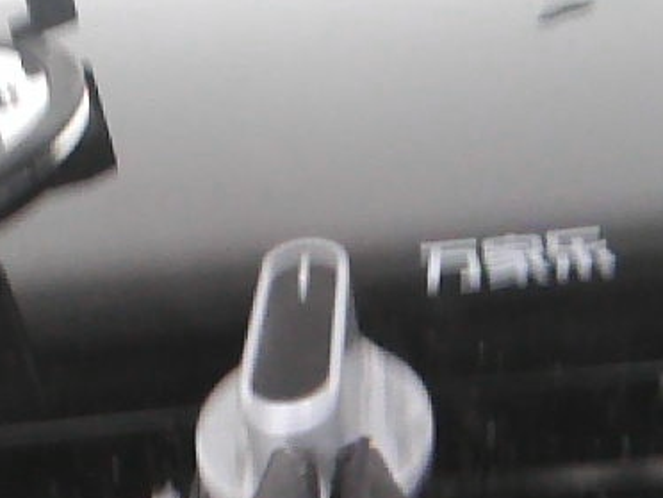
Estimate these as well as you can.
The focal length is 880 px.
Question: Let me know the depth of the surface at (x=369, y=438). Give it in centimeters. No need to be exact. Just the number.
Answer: 15

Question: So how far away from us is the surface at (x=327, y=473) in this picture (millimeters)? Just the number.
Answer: 103

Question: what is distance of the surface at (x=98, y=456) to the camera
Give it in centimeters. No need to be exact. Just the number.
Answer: 19

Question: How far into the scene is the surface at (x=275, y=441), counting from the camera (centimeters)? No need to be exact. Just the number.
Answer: 13

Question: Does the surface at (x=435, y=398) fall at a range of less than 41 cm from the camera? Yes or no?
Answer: yes

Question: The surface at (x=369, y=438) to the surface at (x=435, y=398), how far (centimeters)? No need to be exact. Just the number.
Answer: 5

